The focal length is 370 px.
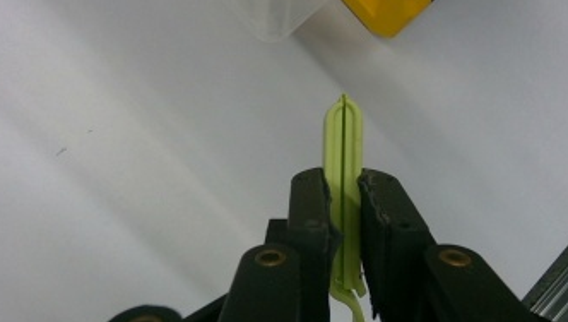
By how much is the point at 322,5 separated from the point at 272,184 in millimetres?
117

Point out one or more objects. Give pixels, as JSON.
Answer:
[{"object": "thin yellow-green plastic clip", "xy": [343, 155]}]

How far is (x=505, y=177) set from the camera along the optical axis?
243mm

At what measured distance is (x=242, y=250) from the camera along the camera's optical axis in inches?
8.99

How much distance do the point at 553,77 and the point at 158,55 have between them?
264mm

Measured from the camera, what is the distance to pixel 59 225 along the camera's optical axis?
0.22 metres

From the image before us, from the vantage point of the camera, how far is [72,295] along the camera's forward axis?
0.22 meters

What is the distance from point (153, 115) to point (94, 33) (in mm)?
57

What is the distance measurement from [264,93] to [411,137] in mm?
99

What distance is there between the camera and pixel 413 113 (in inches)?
9.45

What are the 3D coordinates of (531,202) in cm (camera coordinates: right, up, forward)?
(17.2, -2.9, 24.4)

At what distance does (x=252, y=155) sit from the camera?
0.23 m

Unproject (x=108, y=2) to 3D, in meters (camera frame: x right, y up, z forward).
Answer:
(-0.102, 0.092, 0.228)

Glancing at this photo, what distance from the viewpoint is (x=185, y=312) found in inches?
8.84

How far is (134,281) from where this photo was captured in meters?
0.22
